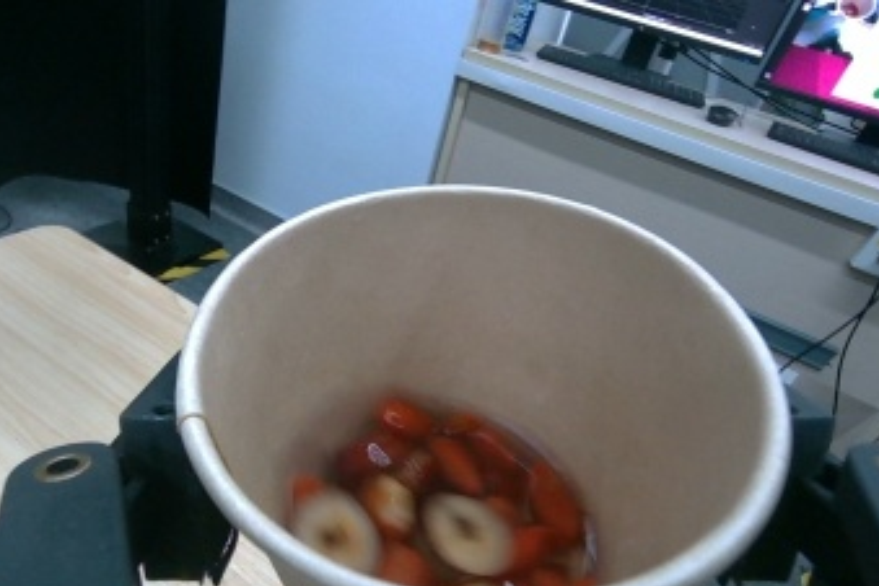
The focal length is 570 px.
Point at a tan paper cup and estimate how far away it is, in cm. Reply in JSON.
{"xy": [486, 403], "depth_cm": 13.8}
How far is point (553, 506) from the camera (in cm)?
11.2
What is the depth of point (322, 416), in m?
0.120
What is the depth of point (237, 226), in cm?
188.5
